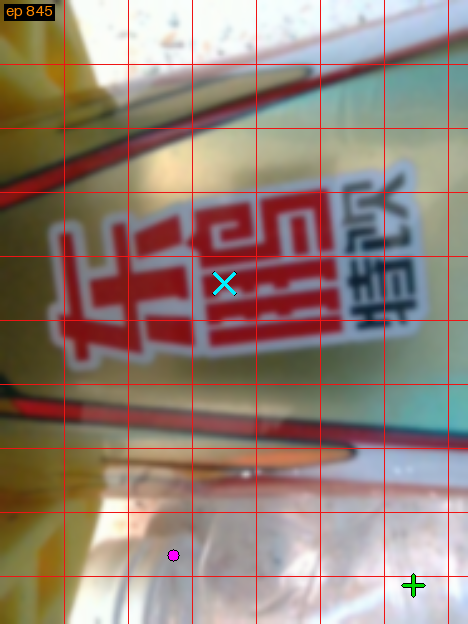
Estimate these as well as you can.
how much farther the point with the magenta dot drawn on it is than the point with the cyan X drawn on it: 54 millimetres.
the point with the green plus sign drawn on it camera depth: 103 millimetres.
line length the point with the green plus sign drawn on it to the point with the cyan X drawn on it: 106 millimetres.
